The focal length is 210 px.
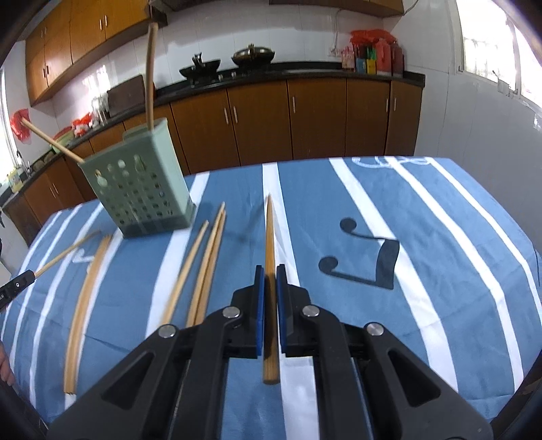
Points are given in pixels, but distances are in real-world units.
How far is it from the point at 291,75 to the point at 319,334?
4.523 feet

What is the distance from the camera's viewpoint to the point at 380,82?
109.5 centimetres

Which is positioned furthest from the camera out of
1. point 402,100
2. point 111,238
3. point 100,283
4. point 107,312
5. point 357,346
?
point 402,100

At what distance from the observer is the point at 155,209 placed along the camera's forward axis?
0.815 feet

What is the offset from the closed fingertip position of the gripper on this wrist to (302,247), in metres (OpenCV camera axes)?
(0.035, -0.006, 0.101)

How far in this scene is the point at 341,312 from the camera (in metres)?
0.166

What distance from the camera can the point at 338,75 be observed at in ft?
3.522

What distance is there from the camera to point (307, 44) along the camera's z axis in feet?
4.275

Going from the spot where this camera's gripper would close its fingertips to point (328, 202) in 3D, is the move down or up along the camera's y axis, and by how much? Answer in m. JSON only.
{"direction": "up", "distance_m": 0.063}

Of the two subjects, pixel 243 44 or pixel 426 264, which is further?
pixel 243 44

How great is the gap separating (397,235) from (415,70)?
1.885 m

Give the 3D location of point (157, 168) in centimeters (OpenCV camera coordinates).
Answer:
(-13.0, -6.0, 20.9)

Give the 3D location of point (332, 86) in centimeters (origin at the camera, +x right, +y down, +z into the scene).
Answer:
(41.2, -88.9, 112.3)

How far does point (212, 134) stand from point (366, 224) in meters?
1.263

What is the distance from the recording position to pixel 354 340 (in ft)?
0.214

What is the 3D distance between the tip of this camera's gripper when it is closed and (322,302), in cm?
7.7

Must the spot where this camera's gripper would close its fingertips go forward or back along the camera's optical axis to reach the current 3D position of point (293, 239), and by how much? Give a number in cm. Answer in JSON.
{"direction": "forward", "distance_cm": 11.2}

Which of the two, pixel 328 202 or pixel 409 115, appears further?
pixel 409 115

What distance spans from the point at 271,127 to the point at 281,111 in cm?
13.2

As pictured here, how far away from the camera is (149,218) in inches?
10.07

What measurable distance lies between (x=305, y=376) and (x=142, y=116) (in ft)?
4.958

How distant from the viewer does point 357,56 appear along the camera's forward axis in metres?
1.286

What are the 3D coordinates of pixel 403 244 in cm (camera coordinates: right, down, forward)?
(16.0, 2.9, 21.3)

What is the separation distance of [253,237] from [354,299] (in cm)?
13.5

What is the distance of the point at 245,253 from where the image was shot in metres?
0.232

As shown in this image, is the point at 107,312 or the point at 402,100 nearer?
the point at 107,312

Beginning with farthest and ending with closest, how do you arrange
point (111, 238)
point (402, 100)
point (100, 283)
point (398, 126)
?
point (398, 126), point (402, 100), point (111, 238), point (100, 283)
